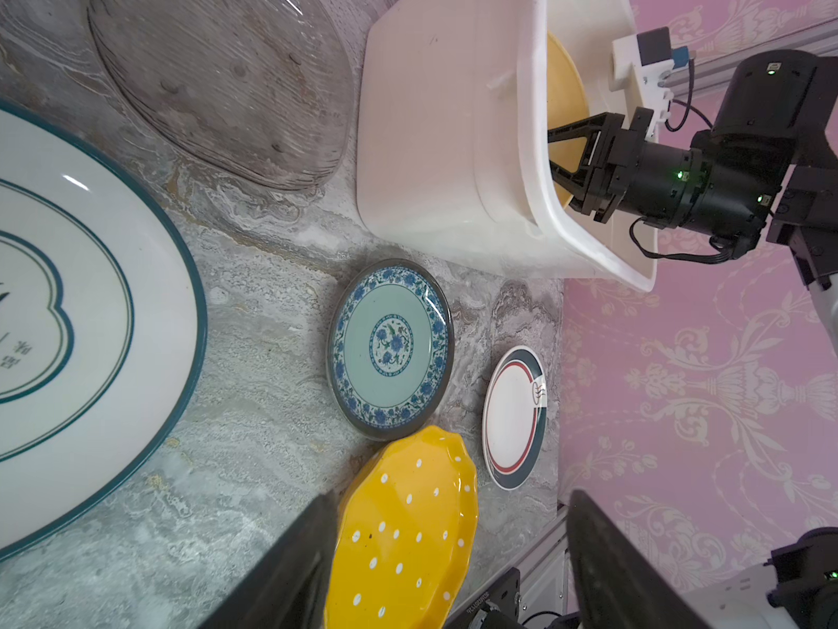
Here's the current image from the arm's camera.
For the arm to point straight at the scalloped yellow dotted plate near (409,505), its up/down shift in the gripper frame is 22.7 cm down.
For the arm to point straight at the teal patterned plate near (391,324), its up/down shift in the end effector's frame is 7.3 cm down.
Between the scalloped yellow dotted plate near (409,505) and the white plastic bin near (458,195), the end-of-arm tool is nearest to the white plastic bin.
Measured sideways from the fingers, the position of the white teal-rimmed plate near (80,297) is 18.1 cm to the left.
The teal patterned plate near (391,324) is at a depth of 33.3 cm.
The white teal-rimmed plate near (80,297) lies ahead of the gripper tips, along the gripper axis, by 9.8 cm.
